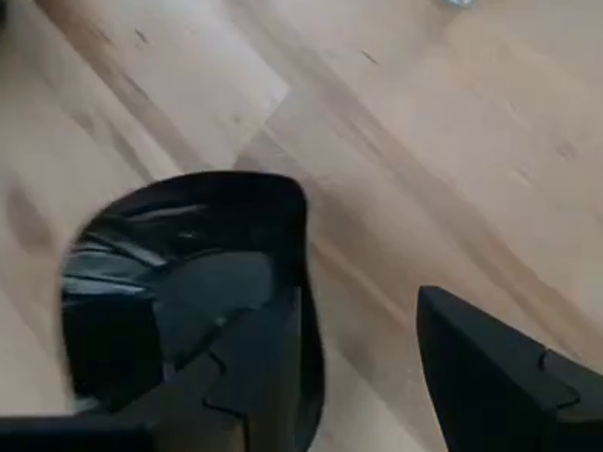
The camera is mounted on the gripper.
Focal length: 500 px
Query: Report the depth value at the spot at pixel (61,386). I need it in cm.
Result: about 19.2 centimetres
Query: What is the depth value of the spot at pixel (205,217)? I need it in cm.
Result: about 13.2 centimetres
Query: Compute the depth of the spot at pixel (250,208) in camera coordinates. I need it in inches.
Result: about 5.2 inches
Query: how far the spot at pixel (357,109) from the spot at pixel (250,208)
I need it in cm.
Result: about 3.9 centimetres
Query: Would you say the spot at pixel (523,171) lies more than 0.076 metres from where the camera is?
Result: yes
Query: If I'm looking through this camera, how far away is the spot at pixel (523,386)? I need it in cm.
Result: about 6.2 centimetres
